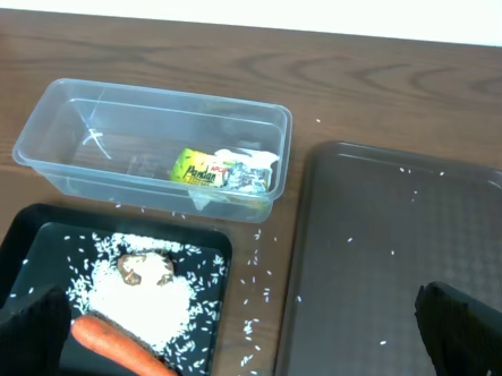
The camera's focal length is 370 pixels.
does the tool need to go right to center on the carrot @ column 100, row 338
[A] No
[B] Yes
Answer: [A]
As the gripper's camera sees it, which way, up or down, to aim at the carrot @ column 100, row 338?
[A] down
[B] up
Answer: [A]
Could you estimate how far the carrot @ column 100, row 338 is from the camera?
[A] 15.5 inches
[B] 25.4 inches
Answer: [A]
